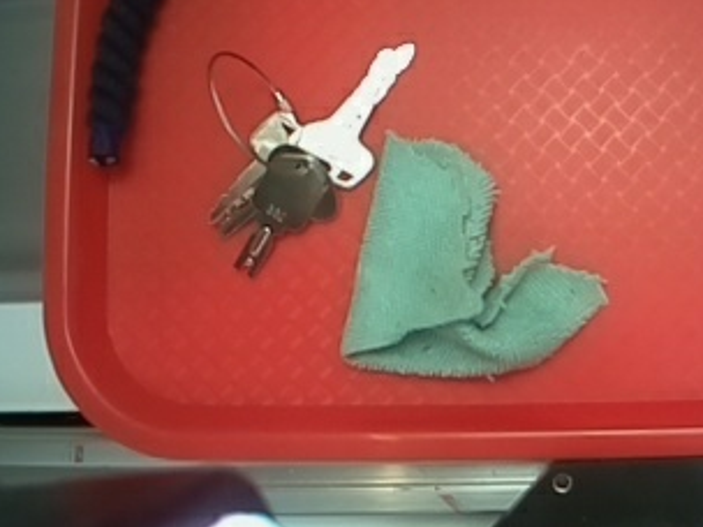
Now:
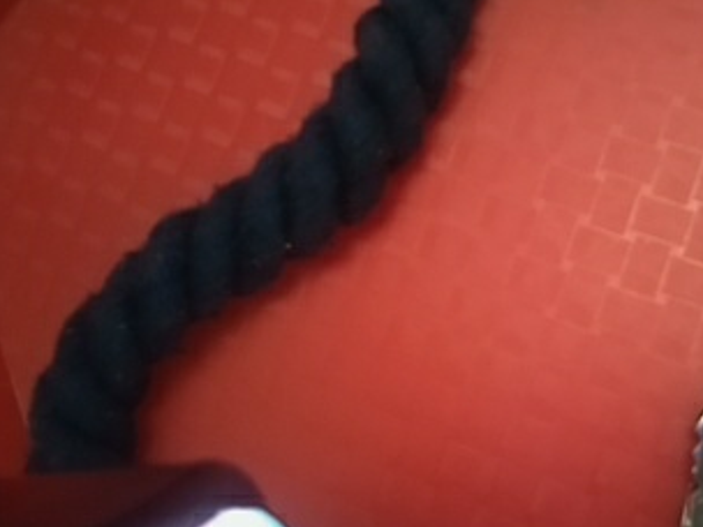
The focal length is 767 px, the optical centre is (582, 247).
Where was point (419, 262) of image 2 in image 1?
out of view
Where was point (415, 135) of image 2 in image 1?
out of view
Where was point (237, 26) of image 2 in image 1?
out of view
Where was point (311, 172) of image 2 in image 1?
out of view
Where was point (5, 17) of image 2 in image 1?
out of view
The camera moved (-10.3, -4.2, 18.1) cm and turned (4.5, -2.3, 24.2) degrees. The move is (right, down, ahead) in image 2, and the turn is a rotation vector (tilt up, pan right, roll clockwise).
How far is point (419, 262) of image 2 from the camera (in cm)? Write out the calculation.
Match in image 1: out of view, so can't triangulate
Depth ~ 13.1 cm
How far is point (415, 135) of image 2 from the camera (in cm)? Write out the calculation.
Match in image 1: out of view, so can't triangulate
Depth ~ 12.8 cm
